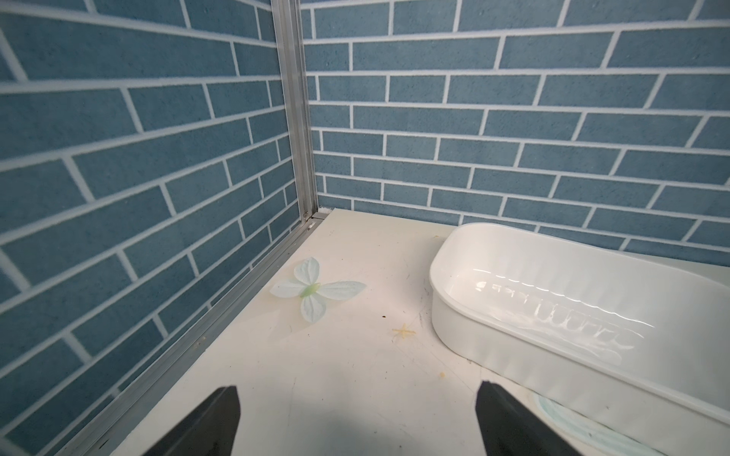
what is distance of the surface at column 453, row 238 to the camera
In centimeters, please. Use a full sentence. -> The surface at column 453, row 238 sits 29.8 centimeters from the camera.
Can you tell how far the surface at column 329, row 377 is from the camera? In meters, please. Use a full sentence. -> From where the picture was taken, the surface at column 329, row 377 is about 0.228 meters away.
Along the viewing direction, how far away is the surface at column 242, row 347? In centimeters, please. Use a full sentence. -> From the lens, the surface at column 242, row 347 is about 25.3 centimeters away.
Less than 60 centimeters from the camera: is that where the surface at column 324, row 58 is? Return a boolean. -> True
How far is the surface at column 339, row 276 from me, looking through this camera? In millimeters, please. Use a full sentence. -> The distance from the camera to the surface at column 339, row 276 is 338 millimeters.
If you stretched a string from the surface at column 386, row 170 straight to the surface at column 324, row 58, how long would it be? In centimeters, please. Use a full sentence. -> Taking depth into account, the surface at column 386, row 170 and the surface at column 324, row 58 are 20.0 centimeters apart.
